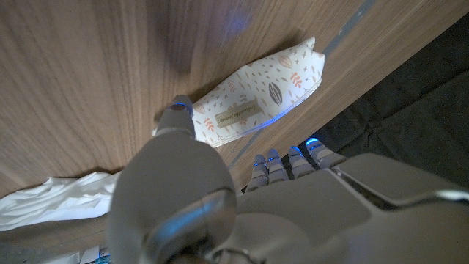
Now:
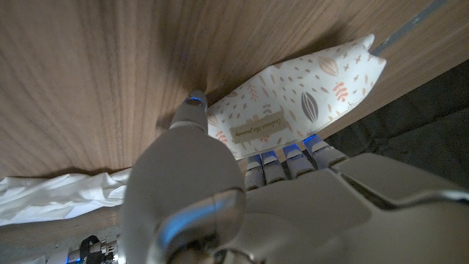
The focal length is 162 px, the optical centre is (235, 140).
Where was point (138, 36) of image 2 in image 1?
[140, 57]
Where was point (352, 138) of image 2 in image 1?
[348, 125]
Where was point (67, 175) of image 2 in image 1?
[94, 173]
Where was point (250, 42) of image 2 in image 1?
[221, 50]
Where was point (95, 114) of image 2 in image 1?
[113, 118]
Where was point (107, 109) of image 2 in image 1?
[122, 113]
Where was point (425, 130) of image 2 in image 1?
[414, 108]
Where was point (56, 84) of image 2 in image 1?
[88, 97]
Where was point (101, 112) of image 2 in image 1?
[118, 116]
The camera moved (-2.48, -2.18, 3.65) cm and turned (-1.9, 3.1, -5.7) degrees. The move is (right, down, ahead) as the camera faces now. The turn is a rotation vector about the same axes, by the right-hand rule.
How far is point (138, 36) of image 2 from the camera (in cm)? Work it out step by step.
In image 1: (140, 57)
Lens distortion: small, but non-square pixels can throw off triangulation
Estimated depth ≈ 9.3 cm
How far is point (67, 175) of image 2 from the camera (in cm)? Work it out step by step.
In image 1: (94, 173)
Lens distortion: small
Without the rotation = (94, 173) rotated by (1.9, -3.1, 5.7) degrees = (76, 154)
Parallax in y = 154 - 175 = -21 px
Pixels from centre = 154 - 140 = 14 px
Depth = (focal length · move down - pixels from centre · move ahead) / parallax = (162 · (-2.18) - 14 · 3.65) / (-21) = (-353.16 - 51.1) / (-21) = -404.26 / (-21) = 19.3 cm
